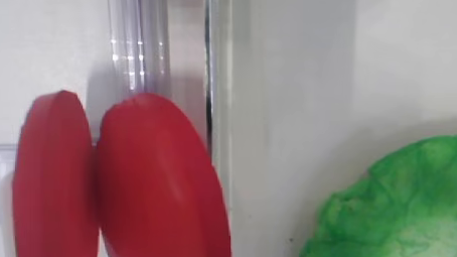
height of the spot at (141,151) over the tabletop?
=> Its height is 6.2 cm.
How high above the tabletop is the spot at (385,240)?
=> It's 1.9 cm up.
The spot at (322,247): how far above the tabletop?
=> Its height is 1.8 cm.
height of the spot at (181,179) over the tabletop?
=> Its height is 7.0 cm.
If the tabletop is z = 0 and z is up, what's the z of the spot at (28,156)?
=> It's 7.3 cm up.
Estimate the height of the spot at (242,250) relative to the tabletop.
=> Its height is 0.0 cm.
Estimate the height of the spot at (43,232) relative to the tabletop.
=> Its height is 8.2 cm.
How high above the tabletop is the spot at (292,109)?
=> Its height is 0.0 cm.
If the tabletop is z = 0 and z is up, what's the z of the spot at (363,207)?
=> It's 1.9 cm up.
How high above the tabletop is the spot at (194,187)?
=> Its height is 7.0 cm.
